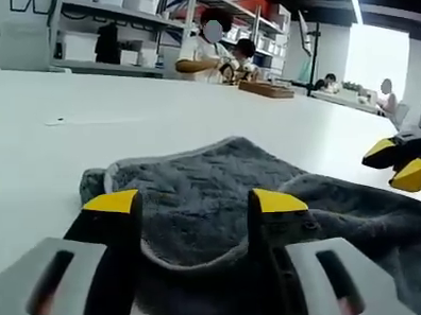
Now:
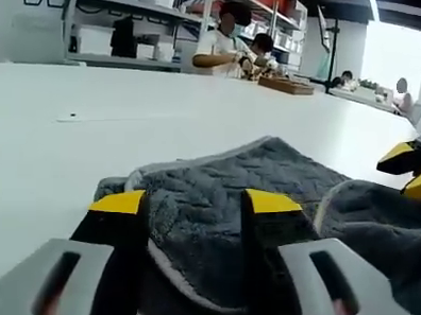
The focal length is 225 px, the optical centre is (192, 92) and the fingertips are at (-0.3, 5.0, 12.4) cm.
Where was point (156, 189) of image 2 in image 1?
[130, 178]
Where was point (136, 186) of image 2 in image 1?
[114, 176]
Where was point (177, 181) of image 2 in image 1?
[148, 173]
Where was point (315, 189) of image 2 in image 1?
[273, 181]
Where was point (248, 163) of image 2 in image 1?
[213, 160]
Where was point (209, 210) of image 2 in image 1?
[174, 196]
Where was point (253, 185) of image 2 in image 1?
[216, 177]
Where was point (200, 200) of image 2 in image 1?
[166, 188]
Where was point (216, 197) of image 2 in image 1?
[181, 186]
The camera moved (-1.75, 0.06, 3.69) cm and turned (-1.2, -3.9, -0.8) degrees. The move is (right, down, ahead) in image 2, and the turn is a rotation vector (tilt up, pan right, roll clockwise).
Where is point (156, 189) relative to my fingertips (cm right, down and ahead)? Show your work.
In image 1: (130, 178)
Lens distortion: large, but it mostly cancels out here
Without the rotation = (130, 178) rotated by (1.2, 3.9, 0.8) degrees = (145, 171)
Shift in y = 171 - 189 = -18 px
Pixels from centre = 171 - 92 = 79 px
Depth = (focal length · move down - pixels from centre · move ahead) / shift = (225 · 0.06 - 79 · 3.69) / (-18) = (13.5 - 291.51) / (-18) = -278.01 / (-18) = 15.4 cm
Right of the camera ≈ -2.7 cm
Down from the camera ≈ 7.1 cm
Offset = (right, down, depth) - fingertips = (-2.7, 7.1, 15.4) - (-0.3, 5.0, 12.4) = (-2.4, 2.1, 3.0) cm
Between the fingers? no
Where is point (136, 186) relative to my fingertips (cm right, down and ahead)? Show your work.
In image 1: (114, 176)
Lens distortion: large, but it mostly cancels out here
Without the rotation = (114, 176) rotated by (1.2, 3.9, 0.8) degrees = (130, 168)
Shift in y = 168 - 186 = -18 px
Pixels from centre = 168 - 92 = 76 px
Depth = (focal length · move down - pixels from centre · move ahead) / shift = (225 · 0.06 - 76 · 3.69) / (-18) = (13.5 - 280.44) / (-18) = -266.94 / (-18) = 14.8 cm
Right of the camera ≈ -4.0 cm
Down from the camera ≈ 6.7 cm
Offset = (right, down, depth) - fingertips = (-4.0, 6.7, 14.8) - (-0.3, 5.0, 12.4) = (-3.7, 1.7, 2.4) cm
Between the fingers? no
